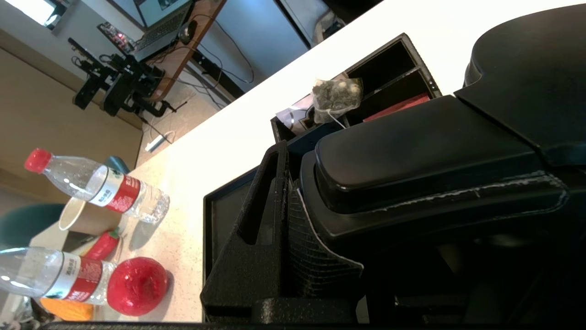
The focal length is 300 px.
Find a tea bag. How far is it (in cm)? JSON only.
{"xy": [336, 94], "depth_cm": 28.2}
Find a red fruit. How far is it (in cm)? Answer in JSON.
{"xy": [138, 287], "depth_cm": 40.3}
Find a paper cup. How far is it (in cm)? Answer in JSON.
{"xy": [87, 217], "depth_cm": 54.0}
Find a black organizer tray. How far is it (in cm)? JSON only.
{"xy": [412, 55], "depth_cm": 26.7}
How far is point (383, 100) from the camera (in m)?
0.286
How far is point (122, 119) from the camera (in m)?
2.958
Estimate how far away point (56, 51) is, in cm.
295.5
